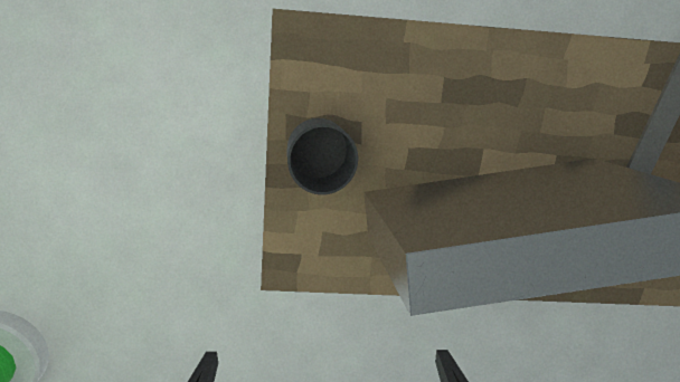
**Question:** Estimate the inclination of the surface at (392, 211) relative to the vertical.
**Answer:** 0 deg

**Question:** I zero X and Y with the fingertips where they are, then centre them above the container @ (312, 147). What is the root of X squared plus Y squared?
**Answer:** 0.9 in

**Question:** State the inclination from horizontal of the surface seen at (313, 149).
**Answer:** 0 deg

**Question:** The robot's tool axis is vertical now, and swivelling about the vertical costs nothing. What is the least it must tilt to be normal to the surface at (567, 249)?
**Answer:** 0 deg

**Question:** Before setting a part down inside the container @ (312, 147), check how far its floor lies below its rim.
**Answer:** 2.1 in

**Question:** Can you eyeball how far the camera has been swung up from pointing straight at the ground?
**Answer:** 15 deg

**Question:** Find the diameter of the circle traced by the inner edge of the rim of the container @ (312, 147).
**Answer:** 2.0 in

